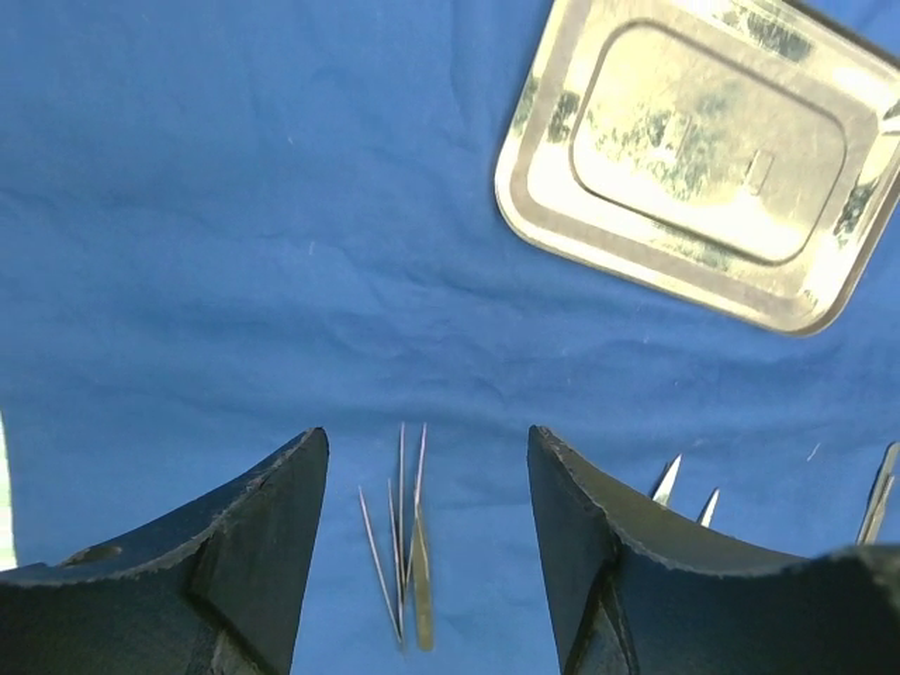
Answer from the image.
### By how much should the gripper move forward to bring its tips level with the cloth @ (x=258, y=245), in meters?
0.137 m

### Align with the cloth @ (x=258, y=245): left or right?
left

